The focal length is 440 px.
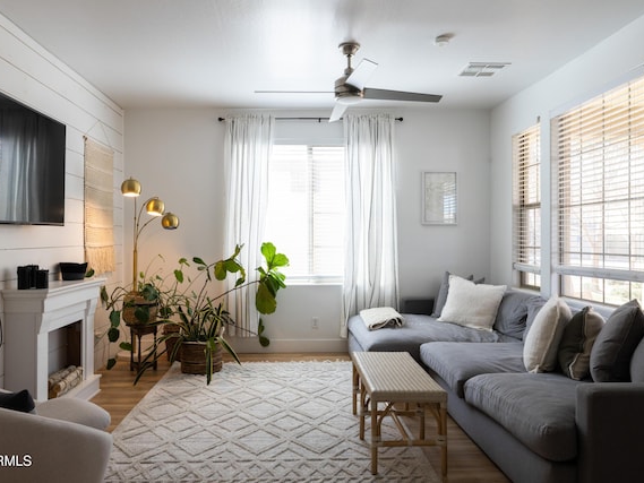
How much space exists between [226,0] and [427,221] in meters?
3.26

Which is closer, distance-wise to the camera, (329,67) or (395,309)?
(329,67)

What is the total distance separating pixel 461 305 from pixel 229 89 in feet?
10.2

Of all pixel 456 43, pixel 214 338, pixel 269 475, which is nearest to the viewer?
pixel 269 475

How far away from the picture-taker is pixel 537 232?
13.9 feet

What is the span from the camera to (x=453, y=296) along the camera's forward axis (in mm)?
4424

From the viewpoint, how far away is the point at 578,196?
11.7ft

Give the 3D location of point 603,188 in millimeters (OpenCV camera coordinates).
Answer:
(2050, -387, 3263)

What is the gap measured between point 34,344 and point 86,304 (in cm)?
70

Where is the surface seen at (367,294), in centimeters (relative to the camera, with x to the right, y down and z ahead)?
(50, 59, 493)

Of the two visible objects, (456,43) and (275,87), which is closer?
(456,43)

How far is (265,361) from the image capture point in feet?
15.1

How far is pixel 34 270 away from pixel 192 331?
1694 mm

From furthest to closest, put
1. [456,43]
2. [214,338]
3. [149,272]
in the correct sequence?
[149,272]
[214,338]
[456,43]

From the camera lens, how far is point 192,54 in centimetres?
349

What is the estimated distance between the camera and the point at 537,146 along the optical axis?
4.22 meters

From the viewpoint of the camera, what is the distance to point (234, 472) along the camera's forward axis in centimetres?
241

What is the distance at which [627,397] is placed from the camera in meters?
1.96

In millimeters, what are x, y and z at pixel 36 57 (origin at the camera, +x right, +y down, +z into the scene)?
(-2111, -1365, 3224)

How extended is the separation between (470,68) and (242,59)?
76.1 inches

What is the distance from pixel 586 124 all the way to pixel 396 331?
2251 mm

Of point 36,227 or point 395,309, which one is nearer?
point 36,227

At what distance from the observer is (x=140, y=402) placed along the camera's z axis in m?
3.44
